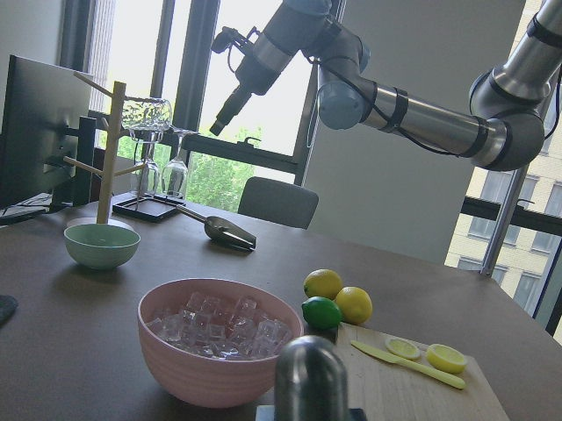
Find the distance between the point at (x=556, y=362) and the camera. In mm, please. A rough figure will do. 789 millimeters from the camera.
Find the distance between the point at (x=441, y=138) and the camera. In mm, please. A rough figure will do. 747 millimeters from the camera.
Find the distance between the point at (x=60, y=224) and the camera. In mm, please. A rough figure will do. 936 millimeters from the camera.
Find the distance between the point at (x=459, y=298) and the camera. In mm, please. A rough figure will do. 1032 millimeters from the camera.
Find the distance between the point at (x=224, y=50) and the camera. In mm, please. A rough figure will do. 755 millimeters from the camera.
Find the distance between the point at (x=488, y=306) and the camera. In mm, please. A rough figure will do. 1020 millimeters from the camera.
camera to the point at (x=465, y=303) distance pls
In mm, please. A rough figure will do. About 1006 millimeters from the camera.
